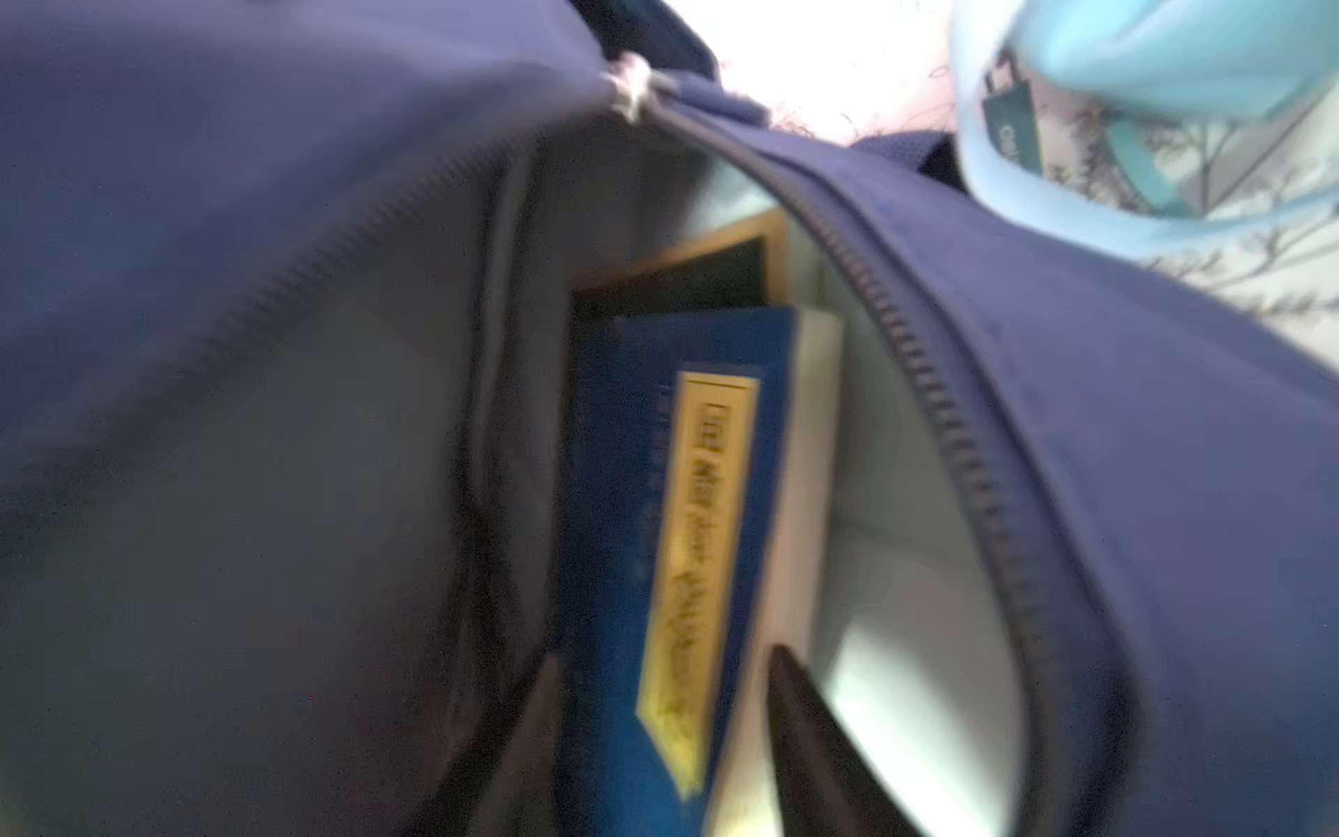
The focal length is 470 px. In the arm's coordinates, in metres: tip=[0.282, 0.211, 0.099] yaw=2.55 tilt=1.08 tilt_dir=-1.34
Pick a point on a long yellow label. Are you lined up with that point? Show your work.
Long yellow label: at (703, 543)
Where the gripper would land if lowered vertically: (713, 659)
Offset right in the picture: about -0.003 m
Offset up in the picture: about 0.024 m
Picture right, in the arm's axes = (cos(yaw), sin(yaw)) = (cos(2.55), sin(2.55)) = (-0.830, 0.558)
Picture up, in the arm's axes = (-sin(yaw), cos(yaw)) = (-0.558, -0.830)
Move = offset right * picture right + offset up * picture up = -0.003 * (-0.830, 0.558) + 0.024 * (-0.558, -0.830) = (-0.011, -0.022) m
New position = tip + move = (0.282, 0.211) + (-0.011, -0.022) = (0.271, 0.189) m
Length of the move = sqrt((-0.011)^2 + (-0.022)^2) = 0.025 m
Lined up (within 0.02 m)? 0.025 >= 0.02, so no
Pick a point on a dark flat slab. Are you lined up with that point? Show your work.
Dark flat slab: at (696, 267)
Where the gripper would land if lowered vertically: (713, 659)
Offset right in the picture: about -0.013 m
Offset up in the picture: about 0.094 m
Picture right, in the arm's axes = (cos(yaw), sin(yaw)) = (cos(2.55), sin(2.55)) = (-0.830, 0.558)
Picture up, in the arm's axes = (-sin(yaw), cos(yaw)) = (-0.558, -0.830)
Move = offset right * picture right + offset up * picture up = -0.013 * (-0.830, 0.558) + 0.094 * (-0.558, -0.830) = (-0.042, -0.085) m
New position = tip + move = (0.282, 0.211) + (-0.042, -0.085) = (0.240, 0.126) m
Length of the move = sqrt((-0.042)^2 + (-0.085)^2) = 0.095 m
Lined up (within 0.02 m)? 0.095 >= 0.02, so no
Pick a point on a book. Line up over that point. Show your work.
Book: at (630, 471)
Where the gripper would land if lowered vertically: (713, 659)
Offset right in the picture: about -0.035 m
Offset up in the picture: about 0.041 m
Picture right, in the arm's axes = (cos(yaw), sin(yaw)) = (cos(2.55), sin(2.55)) = (-0.830, 0.558)
Picture up, in the arm's axes = (-sin(yaw), cos(yaw)) = (-0.558, -0.830)
Move = offset right * picture right + offset up * picture up = -0.035 * (-0.830, 0.558) + 0.041 * (-0.558, -0.830) = (0.006, -0.054) m
New position = tip + move = (0.282, 0.211) + (0.006, -0.054) = (0.288, 0.157) m
Length of the move = sqrt(0.006^2 + (-0.054)^2) = 0.054 m
Lined up to begin with (within 0.02 m)? 0.054 >= 0.02, so no
